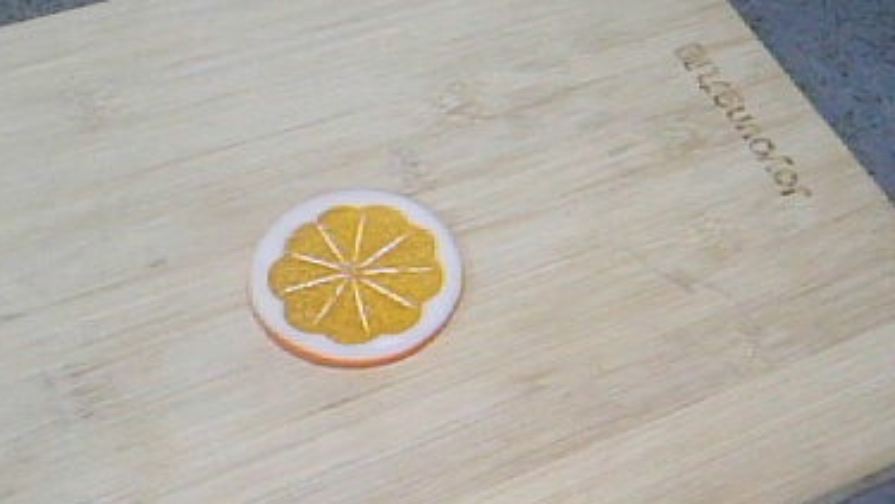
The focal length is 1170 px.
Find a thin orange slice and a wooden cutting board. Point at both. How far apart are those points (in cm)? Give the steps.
Thin orange slice: pixel (356, 268), depth ≈ 31.7 cm
Wooden cutting board: pixel (707, 340), depth ≈ 31.8 cm
Offset in the image plane ≈ 9.7 cm
Depth offset = 31.8 − 31.7 = 0.1 cm
Straight-line distance = √(offset in the image plane² + depth offset²) = √(9.7² + 0.1²) = 9.7 cm
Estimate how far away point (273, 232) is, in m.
0.321
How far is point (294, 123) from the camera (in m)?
0.348
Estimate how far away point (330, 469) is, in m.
0.287
